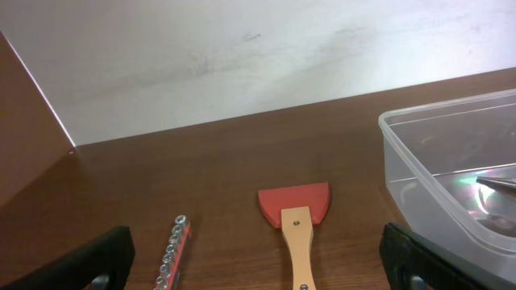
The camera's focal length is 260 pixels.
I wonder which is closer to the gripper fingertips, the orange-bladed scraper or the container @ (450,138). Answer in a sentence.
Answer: Between the orange-bladed scraper and the container, the closer to the fingers is the orange-bladed scraper.
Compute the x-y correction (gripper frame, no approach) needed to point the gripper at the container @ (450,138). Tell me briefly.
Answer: Move the gripper 22.5 cm right and 5.4 cm down.
